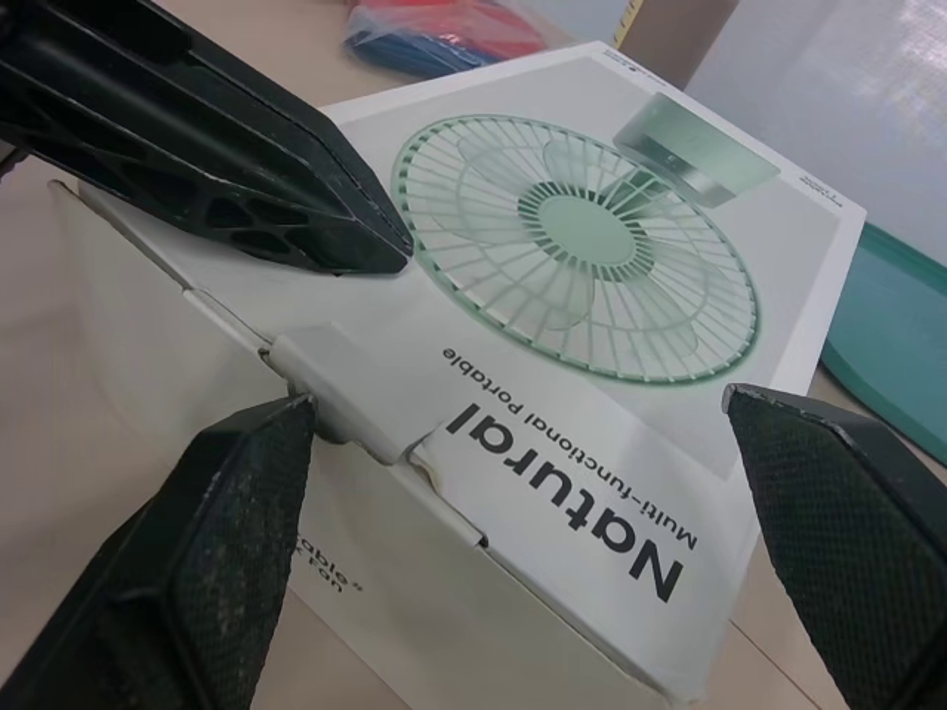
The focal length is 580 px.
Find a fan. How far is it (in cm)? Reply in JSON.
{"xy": [577, 252], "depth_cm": 15.3}
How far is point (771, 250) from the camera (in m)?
0.188
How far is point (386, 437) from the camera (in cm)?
9.7
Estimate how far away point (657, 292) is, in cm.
15.2
